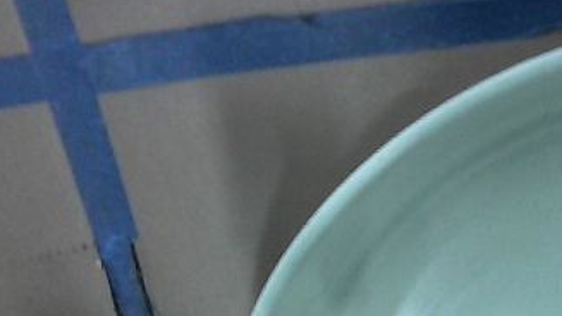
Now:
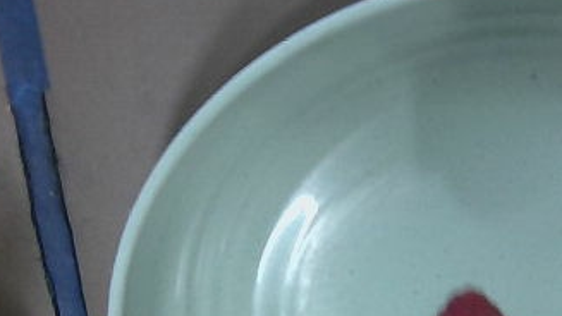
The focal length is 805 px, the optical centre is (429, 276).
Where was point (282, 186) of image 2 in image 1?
[387, 301]
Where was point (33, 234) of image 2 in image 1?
out of view
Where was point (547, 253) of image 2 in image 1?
out of view
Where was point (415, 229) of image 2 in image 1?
out of view
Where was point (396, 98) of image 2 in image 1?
[497, 191]
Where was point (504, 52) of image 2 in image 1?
out of view
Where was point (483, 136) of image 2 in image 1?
out of view
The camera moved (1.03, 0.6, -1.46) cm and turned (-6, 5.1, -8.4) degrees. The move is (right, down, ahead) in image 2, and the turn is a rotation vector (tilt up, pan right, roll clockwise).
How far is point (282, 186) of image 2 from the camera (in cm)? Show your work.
Match in image 1: (387, 301)
Lens distortion: small
Corrected for the turn = (387, 301) rotated by (6, -5.1, 8.4) degrees = (318, 205)
Disparity in x = 318 - 282 = 36 px
Pixels from centre = 318 - 429 = -111 px
Depth = (focal length * move right - pixels from centre * move ahead) / disparity = (805 * 1.03 - (-111) * (-1.46)) / 36 = (829.15 - 162.06) / 36 = 667.09 / 36 = 18.5 cm
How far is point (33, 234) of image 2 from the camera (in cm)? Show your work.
Match in image 1: out of view, so can't triangulate
Estimated depth: about 20.3 cm
